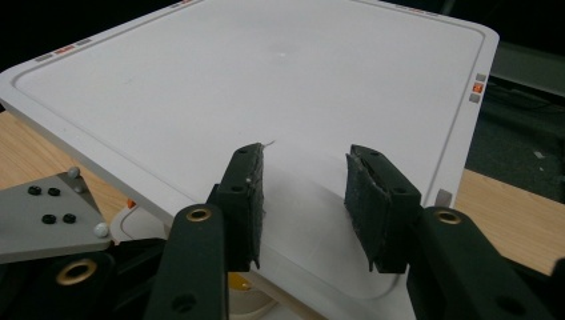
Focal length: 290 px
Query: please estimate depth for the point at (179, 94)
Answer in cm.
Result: 16.2 centimeters
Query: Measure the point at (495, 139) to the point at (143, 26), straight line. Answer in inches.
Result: 61.6 inches
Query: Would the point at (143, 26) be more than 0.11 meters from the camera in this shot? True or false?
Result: true
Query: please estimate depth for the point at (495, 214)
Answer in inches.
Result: 12.3 inches
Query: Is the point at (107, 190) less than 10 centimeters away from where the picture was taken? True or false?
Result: false
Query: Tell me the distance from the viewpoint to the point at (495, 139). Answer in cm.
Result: 133.7 centimeters
